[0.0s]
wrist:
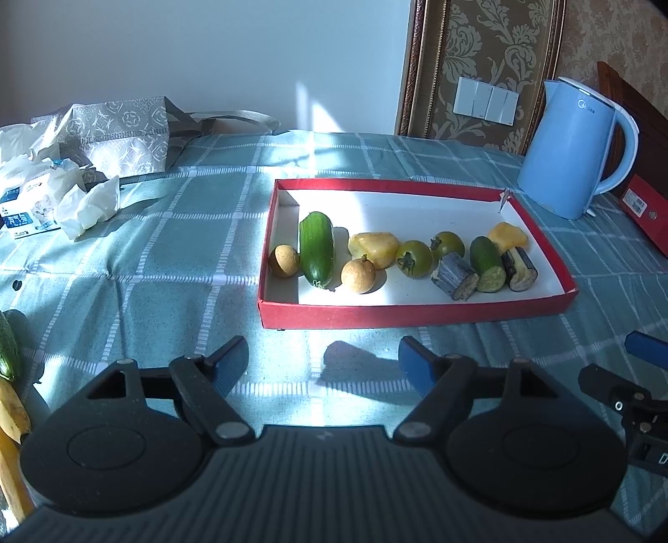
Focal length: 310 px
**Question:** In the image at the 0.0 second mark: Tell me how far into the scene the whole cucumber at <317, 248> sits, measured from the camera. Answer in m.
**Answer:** Estimated at 0.27 metres.

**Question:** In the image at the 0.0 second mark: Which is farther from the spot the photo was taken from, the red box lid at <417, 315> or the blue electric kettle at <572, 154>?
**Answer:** It would be the blue electric kettle.

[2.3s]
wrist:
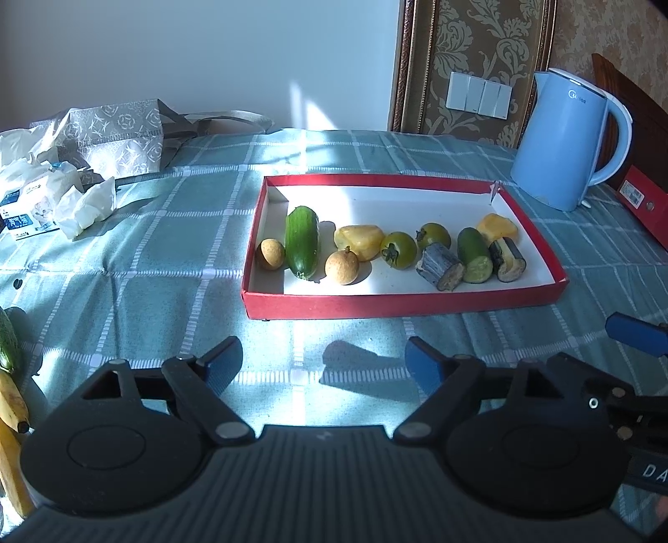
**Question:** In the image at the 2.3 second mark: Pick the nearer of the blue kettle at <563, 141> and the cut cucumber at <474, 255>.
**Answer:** The cut cucumber sits closer.

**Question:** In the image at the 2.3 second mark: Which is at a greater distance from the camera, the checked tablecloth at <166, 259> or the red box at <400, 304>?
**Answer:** The checked tablecloth sits farther back.

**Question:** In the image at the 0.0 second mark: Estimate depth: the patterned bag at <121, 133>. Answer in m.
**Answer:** Estimated at 0.37 metres.

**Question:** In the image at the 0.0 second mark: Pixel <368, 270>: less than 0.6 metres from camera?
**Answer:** Yes

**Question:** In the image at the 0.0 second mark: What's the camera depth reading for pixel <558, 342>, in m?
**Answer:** Roughly 0.24 metres.

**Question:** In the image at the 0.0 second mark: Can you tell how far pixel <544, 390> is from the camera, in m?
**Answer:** That's 0.07 metres.

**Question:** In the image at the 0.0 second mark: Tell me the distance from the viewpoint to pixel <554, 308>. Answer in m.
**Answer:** It's 0.25 metres away.

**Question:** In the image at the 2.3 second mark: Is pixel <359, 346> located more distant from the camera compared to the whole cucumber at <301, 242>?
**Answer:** No

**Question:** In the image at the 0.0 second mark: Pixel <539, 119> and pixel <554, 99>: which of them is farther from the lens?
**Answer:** Pixel <539, 119> is farther.

